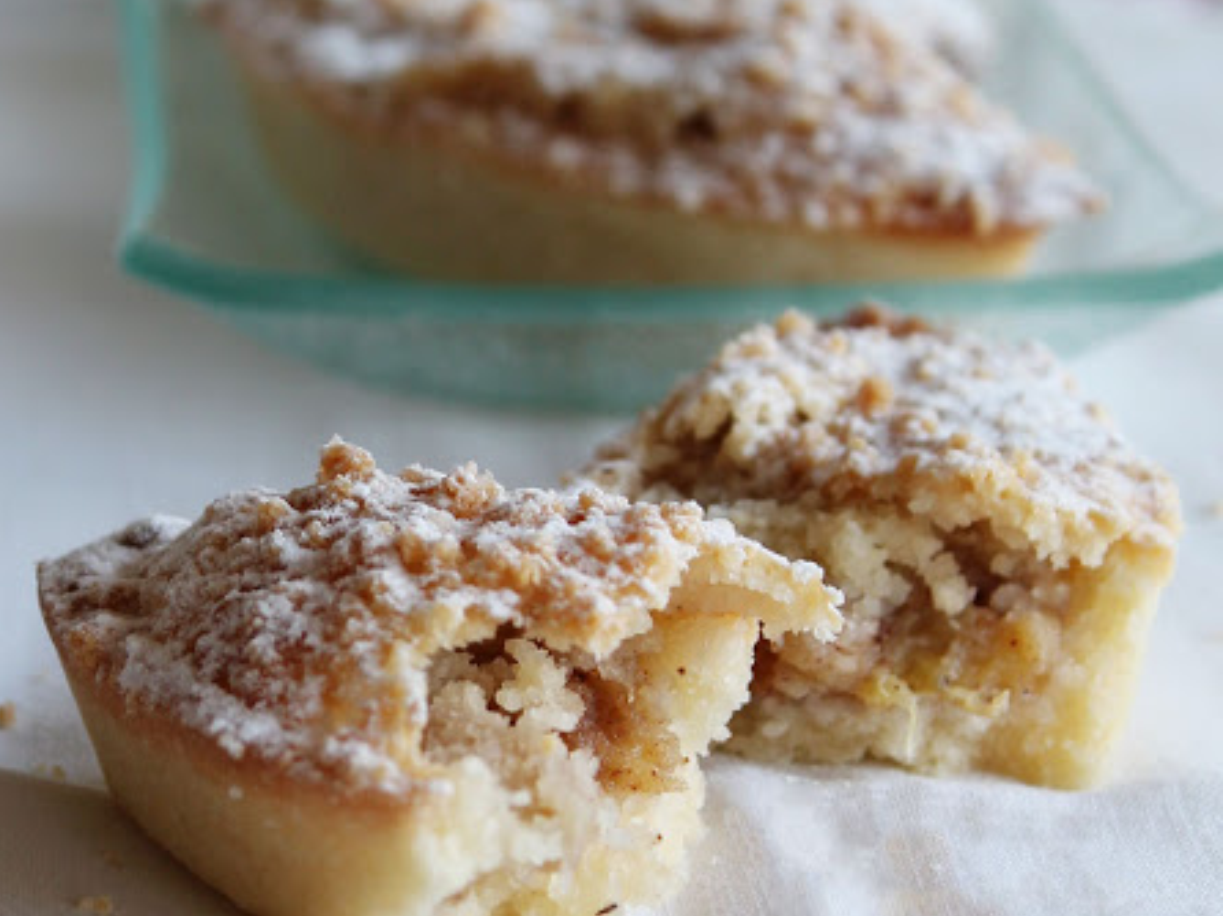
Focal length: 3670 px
How far back from the lens is pixel (741, 481)? Reply in plain English.
The camera is 11.4 inches from pixel (741, 481).

Which is farther away in this picture, pixel (673, 143) or pixel (261, 519)? Reply in plain English.
That would be pixel (673, 143).

So how far away from us is the sugar-dusted crumble seen at (922, 538) in this picture? Reply in plain English.
About 11.1 inches from the camera.

